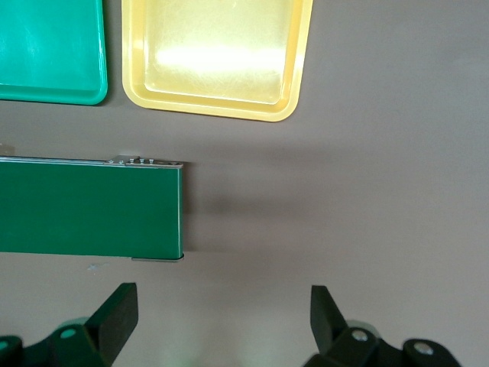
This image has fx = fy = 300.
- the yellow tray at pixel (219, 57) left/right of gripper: left
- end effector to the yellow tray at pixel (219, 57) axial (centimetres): 32.0
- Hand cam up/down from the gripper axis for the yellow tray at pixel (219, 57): up
